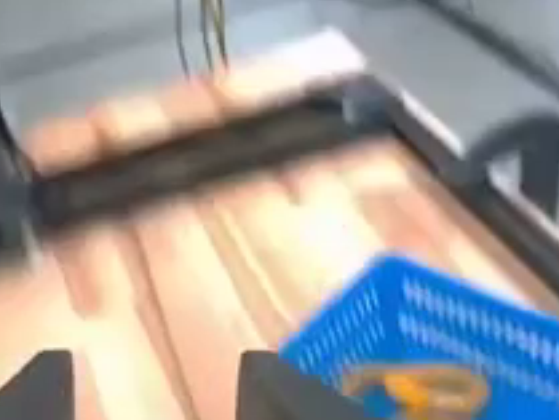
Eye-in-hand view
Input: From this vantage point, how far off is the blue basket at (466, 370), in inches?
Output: 21.2 inches
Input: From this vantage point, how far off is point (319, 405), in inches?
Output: 3.6 inches
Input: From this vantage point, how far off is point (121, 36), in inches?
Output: 113.2 inches
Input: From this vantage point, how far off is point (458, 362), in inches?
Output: 21.6 inches
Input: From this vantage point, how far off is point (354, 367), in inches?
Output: 21.4 inches
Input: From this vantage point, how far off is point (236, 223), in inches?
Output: 26.8 inches
